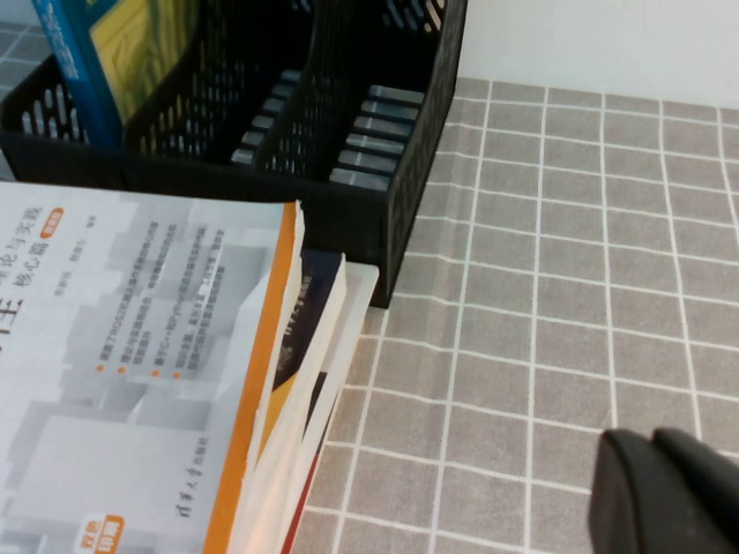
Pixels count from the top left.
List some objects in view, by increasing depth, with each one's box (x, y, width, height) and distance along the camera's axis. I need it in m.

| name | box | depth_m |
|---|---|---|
| white paperback book | [0, 184, 303, 370] | 0.287 |
| dark blue book | [262, 250, 82, 199] | 0.350 |
| blue and yellow book | [32, 0, 167, 148] | 0.471 |
| black plastic file organizer | [0, 0, 466, 306] | 0.555 |

